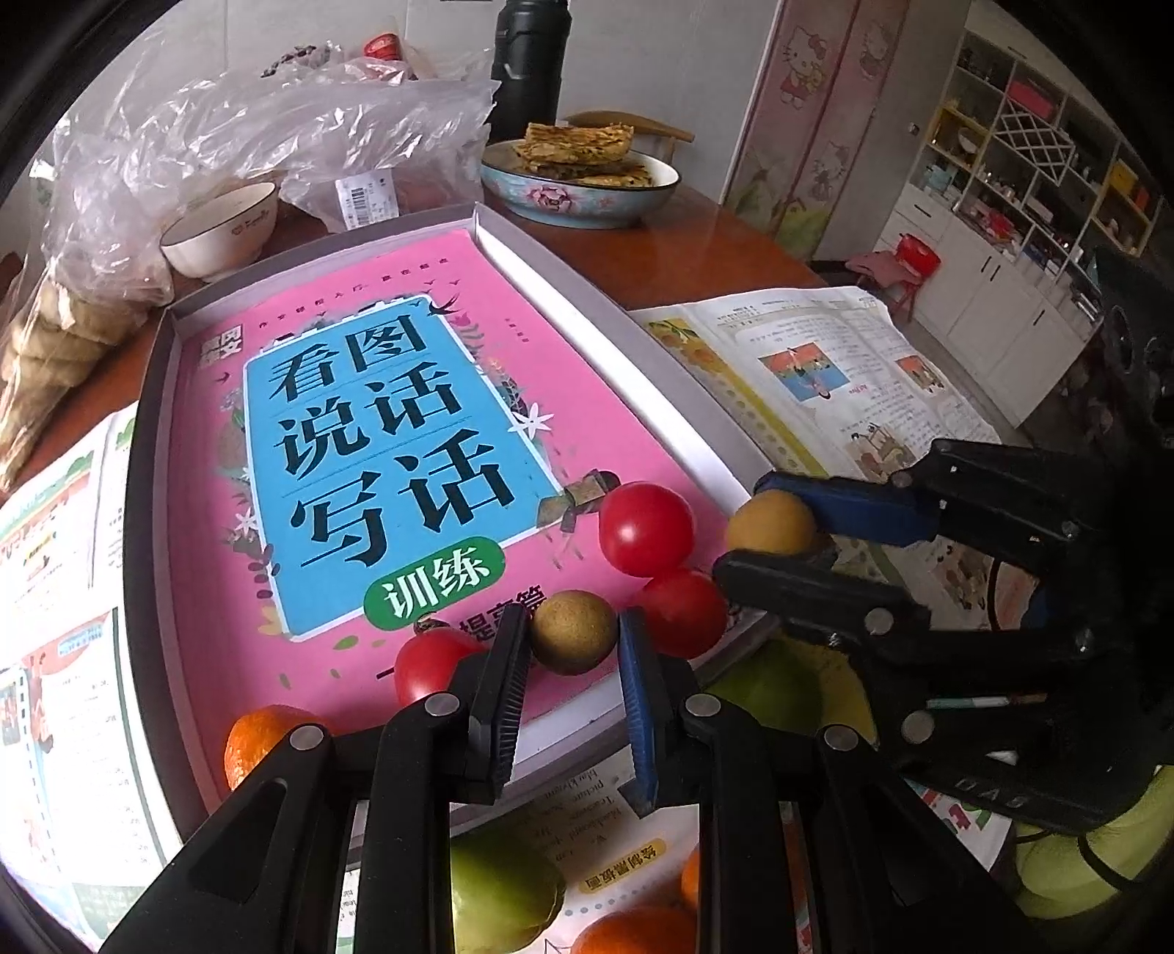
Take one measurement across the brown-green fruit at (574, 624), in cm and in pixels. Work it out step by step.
Actual size ≈ 2.2 cm
Opposite edges: (574, 590), (574, 674)
Size in pixels = 674 - 590 = 84 px
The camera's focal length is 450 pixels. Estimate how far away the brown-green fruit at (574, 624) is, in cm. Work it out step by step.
Depth = focal length * actual size / size in pixels = 450 * 2.2 / 84 = 11.8 cm
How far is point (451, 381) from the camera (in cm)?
19.7
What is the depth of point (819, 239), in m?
1.839
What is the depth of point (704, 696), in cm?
8.2
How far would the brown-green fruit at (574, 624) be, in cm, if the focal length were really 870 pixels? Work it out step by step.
Depth = focal length * actual size / size in pixels = 870 * 2.2 / 84 = 22.8 cm
